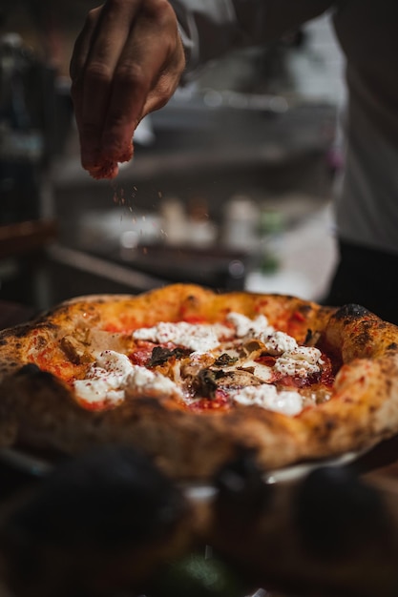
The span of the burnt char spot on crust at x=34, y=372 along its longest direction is 1.0 inches.
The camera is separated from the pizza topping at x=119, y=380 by 24.1 inches.
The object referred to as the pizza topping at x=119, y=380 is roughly 2.8 inches long.
